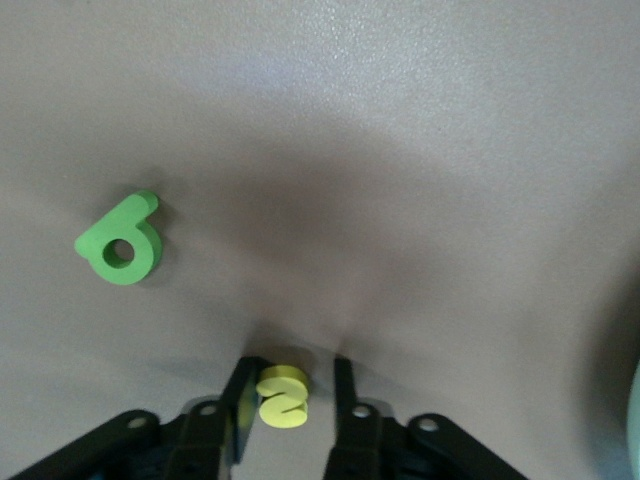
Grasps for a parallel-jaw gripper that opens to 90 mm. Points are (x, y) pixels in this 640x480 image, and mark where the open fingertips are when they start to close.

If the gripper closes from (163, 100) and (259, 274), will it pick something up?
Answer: No

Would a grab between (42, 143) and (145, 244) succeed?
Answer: No

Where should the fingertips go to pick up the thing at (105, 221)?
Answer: [[87, 188], [179, 287]]

